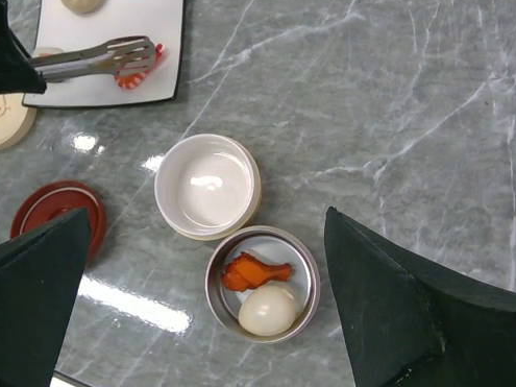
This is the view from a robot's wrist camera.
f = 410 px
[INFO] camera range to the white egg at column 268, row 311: 40.5 centimetres
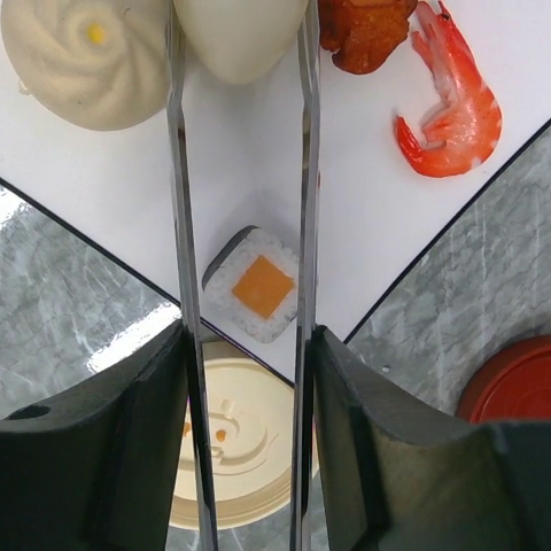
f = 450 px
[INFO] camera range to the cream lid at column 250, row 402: 24.9 centimetres
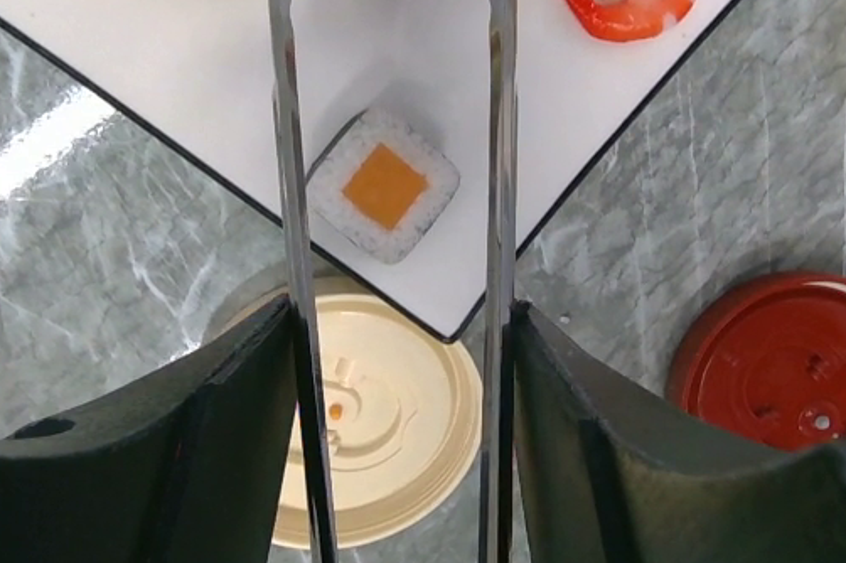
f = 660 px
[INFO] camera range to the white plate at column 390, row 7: 21.7 centimetres
